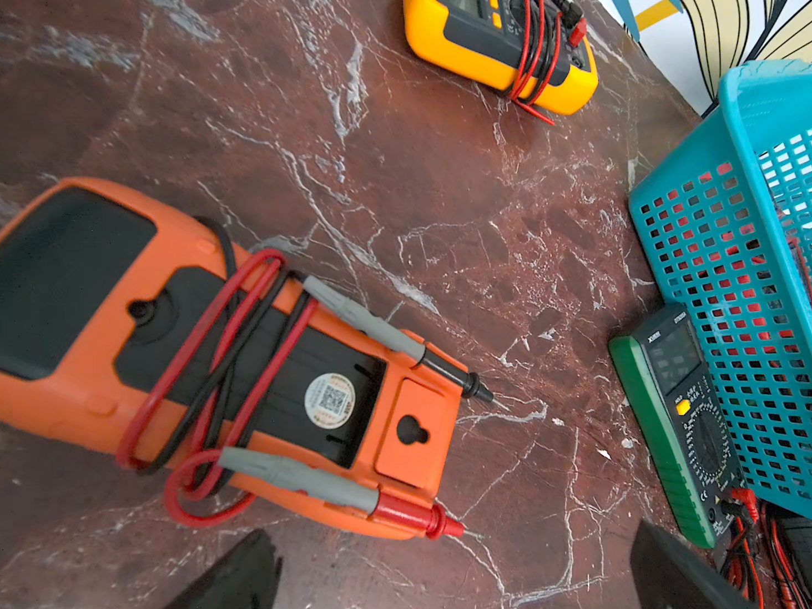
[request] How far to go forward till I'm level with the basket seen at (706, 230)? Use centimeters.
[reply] 22.8
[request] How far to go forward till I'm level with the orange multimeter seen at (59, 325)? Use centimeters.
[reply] 3.5
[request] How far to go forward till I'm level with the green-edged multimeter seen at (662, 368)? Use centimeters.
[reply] 18.0
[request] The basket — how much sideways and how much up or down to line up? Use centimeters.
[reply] right: 19.4, then up: 2.3
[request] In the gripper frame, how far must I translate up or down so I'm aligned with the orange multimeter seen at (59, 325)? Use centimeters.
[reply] up: 4.1
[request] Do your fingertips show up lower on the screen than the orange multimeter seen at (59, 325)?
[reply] yes
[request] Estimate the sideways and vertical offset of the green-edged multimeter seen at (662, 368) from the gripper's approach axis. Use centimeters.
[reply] right: 15.8, then down: 6.5
